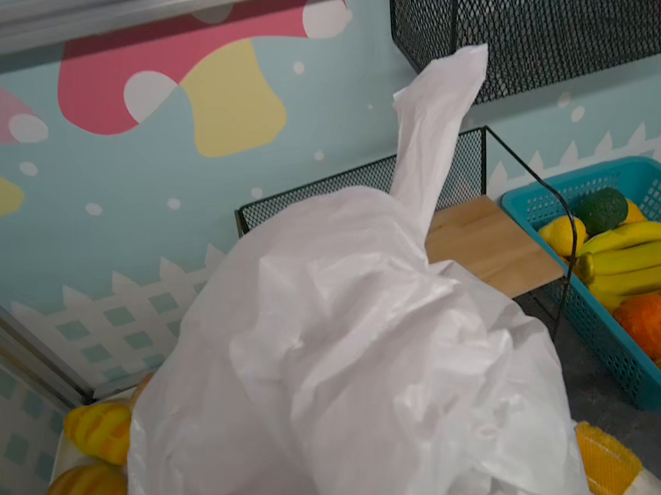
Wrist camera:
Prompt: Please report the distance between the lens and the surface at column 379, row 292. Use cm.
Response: Around 8.6 centimetres.

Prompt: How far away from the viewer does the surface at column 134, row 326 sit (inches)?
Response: Maybe 23.6 inches.

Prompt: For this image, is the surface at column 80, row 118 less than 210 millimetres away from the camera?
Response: No.

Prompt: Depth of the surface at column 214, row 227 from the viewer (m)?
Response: 0.533 metres or so.

